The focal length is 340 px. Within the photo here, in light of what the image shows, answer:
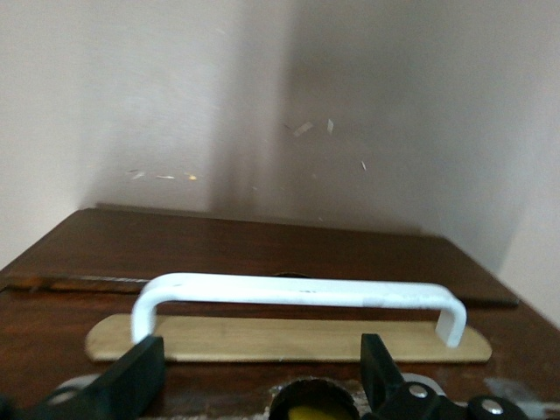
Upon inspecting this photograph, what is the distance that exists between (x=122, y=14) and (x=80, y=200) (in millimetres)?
149

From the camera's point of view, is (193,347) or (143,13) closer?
(193,347)

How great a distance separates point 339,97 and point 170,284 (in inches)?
8.02

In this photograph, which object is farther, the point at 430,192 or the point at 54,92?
the point at 430,192

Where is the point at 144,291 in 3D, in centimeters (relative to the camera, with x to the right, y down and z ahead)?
(-6.2, 3.5, 15.3)

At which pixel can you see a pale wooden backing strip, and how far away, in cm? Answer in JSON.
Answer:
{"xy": [289, 339], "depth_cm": 16.8}

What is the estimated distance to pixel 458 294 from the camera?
227 mm

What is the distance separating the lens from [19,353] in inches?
5.72

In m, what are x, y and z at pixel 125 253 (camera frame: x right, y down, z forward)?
(-0.103, 0.026, 0.221)

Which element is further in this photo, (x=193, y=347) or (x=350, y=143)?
(x=350, y=143)

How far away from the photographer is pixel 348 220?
1.048ft

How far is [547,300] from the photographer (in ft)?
1.26

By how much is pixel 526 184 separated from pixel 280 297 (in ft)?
0.98

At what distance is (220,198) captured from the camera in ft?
0.97

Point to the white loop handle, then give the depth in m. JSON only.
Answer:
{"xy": [297, 293], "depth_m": 0.158}

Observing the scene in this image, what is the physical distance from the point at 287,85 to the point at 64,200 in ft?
0.68

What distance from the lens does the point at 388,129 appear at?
0.958 ft

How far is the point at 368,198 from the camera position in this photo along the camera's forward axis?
31.3 cm

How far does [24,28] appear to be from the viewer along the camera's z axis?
234mm
